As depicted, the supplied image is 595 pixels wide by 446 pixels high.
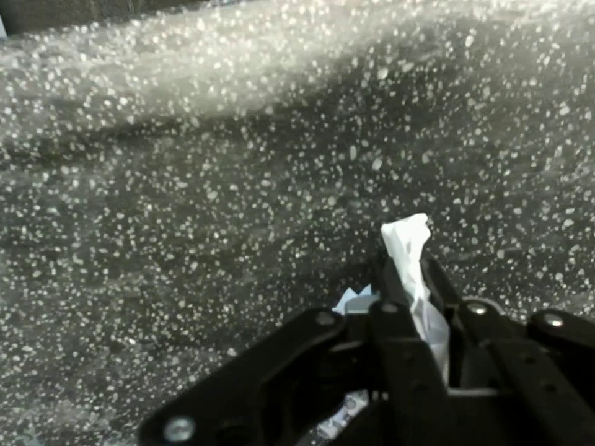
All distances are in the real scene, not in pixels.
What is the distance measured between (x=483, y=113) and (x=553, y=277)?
0.239 feet

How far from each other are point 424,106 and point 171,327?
0.137 meters

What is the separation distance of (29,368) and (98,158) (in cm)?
10.4

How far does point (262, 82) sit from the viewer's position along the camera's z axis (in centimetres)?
16.5

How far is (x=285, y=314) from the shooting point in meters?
0.192

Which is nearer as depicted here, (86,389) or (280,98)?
(280,98)

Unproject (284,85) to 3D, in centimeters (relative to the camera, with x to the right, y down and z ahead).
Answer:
(-0.5, -4.9, 16.5)

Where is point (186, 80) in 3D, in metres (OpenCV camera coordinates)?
(-0.040, -0.052, 0.167)

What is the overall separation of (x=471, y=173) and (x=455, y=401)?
10.0cm

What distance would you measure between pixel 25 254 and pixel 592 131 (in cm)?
22.5

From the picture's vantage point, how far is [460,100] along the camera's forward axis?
0.527ft

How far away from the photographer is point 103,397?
0.211 meters

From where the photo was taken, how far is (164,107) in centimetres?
17.1

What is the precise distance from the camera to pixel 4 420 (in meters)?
0.219

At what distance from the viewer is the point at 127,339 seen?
20.1 cm

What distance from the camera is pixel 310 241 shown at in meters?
0.181

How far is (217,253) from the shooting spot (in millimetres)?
186

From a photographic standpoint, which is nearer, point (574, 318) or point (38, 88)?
point (574, 318)

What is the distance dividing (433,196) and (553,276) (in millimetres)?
60

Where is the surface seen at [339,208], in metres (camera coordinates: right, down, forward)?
(0.017, -0.006, 0.176)

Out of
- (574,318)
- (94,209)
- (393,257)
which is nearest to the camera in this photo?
(574,318)

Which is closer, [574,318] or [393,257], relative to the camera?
[574,318]

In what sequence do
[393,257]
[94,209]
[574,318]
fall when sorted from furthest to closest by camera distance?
1. [94,209]
2. [393,257]
3. [574,318]
